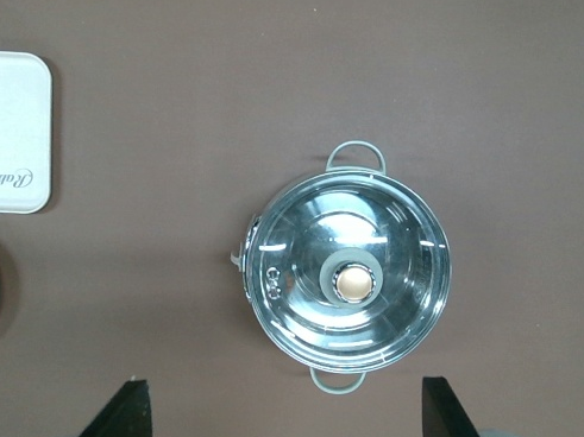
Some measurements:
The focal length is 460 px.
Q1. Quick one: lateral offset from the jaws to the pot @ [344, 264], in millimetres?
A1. 43 right

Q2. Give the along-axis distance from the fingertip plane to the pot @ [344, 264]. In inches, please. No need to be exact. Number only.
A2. 13

